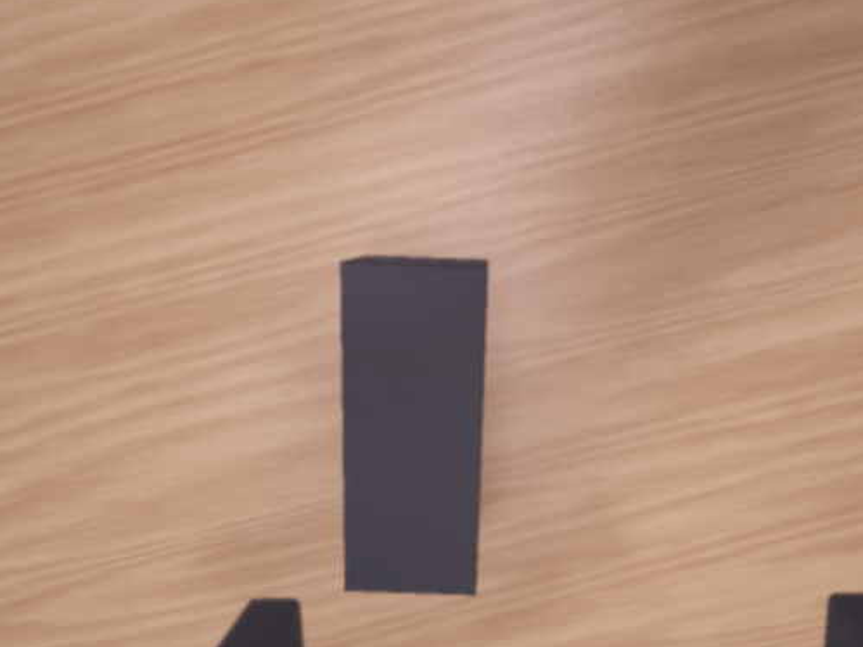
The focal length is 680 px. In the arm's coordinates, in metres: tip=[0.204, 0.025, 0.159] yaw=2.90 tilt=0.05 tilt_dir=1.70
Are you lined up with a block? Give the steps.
Block: pixel (412, 422)
Spot straight below the gripper: (521, 418)
Gap right in the image ≈ -0.035 m
Gap up in the image ≈ 0.012 m
Image right, in the arm's axes = (cos(yaw), sin(yaw)) = (cos(2.90), sin(2.90)) = (-0.971, 0.239)
Image up, in the arm's axes = (-sin(yaw), cos(yaw)) = (-0.239, -0.971)
Move = gap right × image right + gap up × image up = -0.035 × (-0.971, 0.239) + 0.012 × (-0.239, -0.971) = (0.031, -0.020) m
Goal = tip + move = (0.204, 0.025) + (0.031, -0.020) = (0.235, 0.005) m
Distance to move = √(0.031² + (-0.020)²) = 0.037 m
Lined up (within 0.02 m)? 0.037 ≥ 0.02, so no
